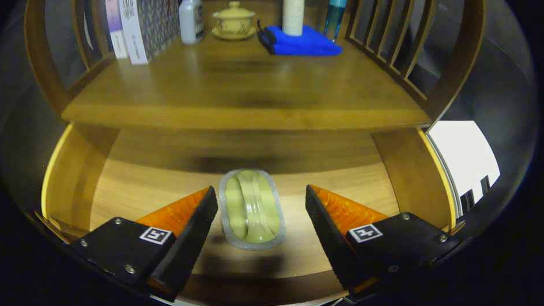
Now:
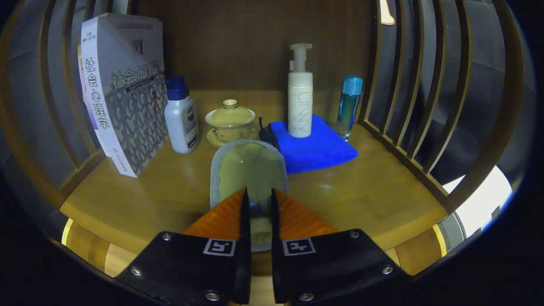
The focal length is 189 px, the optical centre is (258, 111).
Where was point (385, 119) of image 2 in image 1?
[366, 36]
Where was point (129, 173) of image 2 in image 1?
[142, 59]
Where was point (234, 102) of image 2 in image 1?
[238, 4]
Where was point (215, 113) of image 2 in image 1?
[221, 12]
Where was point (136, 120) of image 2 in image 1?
[154, 15]
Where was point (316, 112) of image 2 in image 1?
[307, 21]
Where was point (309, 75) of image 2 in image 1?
out of view
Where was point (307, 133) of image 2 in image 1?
[299, 33]
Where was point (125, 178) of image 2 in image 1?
[135, 67]
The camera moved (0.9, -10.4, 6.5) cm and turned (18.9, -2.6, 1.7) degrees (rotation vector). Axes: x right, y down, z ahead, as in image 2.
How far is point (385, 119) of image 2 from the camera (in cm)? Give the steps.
In image 1: (366, 36)
Lens distortion: too large to triangulate
Estimated depth ≈ 31.8 cm
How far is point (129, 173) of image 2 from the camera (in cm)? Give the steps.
In image 1: (142, 59)
Lens distortion: too large to triangulate
Estimated depth ≈ 21.5 cm
